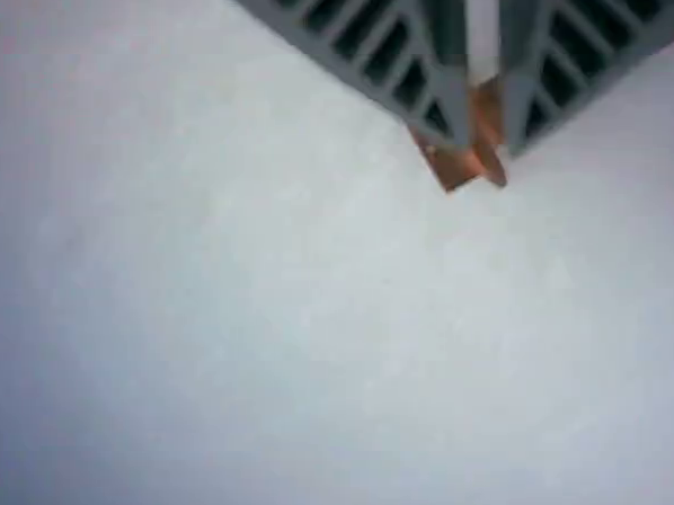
Along the viewing direction, how far away is pixel (215, 463)? 17.3 centimetres
please estimate depth for pixel (127, 425) 18.6 centimetres
Measure pixel (522, 260) to pixel (127, 425), straight line. 15.6 centimetres
What is the direct line distance between pixel (638, 209) and pixel (488, 297)? 6.3 centimetres
is pixel (100, 462) further away than 29 centimetres from cam No
Tell me the distance from the viewpoint to pixel (488, 297). 18.2 centimetres
